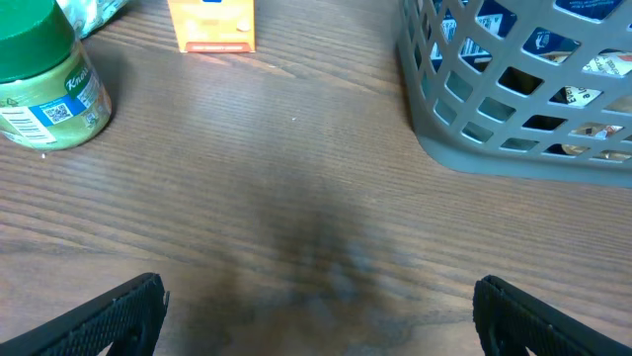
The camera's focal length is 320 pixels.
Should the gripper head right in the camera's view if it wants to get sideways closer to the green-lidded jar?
no

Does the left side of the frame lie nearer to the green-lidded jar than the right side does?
yes

